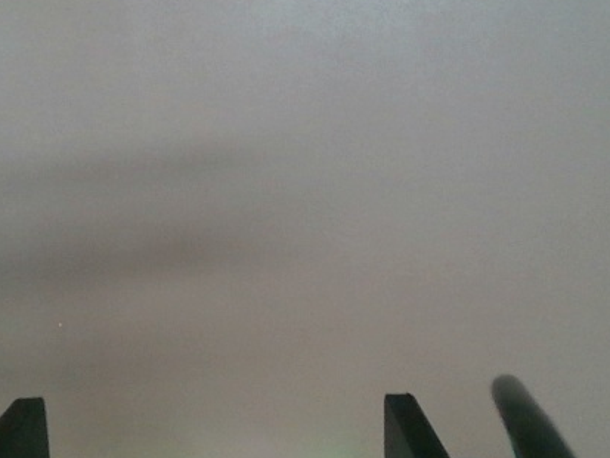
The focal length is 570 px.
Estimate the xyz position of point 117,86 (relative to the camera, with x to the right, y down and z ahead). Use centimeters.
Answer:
(-20.7, -15.7, 60.7)

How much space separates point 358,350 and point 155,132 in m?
0.358

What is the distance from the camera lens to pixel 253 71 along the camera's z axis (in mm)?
613

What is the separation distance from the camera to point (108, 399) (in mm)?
718

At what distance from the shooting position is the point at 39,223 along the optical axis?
646mm

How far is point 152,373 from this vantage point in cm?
71.1

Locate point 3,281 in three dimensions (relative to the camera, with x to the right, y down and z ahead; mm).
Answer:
(-363, 64, 664)

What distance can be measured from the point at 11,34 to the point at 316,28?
0.333 m

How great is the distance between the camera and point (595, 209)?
68.5 centimetres

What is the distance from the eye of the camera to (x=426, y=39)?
0.616 metres

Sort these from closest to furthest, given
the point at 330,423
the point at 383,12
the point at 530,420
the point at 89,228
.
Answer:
the point at 530,420
the point at 383,12
the point at 89,228
the point at 330,423

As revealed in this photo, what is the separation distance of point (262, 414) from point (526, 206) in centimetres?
40.9

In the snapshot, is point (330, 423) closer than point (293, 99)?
No

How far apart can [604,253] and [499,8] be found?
12.31 inches

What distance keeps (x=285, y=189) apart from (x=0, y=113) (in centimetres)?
33.3

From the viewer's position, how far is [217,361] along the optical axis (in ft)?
2.336

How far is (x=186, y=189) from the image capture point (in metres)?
0.646

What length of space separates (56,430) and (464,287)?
21.43 inches

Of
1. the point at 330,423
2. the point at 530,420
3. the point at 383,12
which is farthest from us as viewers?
the point at 330,423

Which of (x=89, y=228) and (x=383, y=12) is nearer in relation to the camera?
(x=383, y=12)

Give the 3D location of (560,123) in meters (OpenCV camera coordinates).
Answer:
(0.283, -0.119, 0.653)

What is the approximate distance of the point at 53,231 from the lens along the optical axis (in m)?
0.650

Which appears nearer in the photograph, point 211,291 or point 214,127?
point 214,127
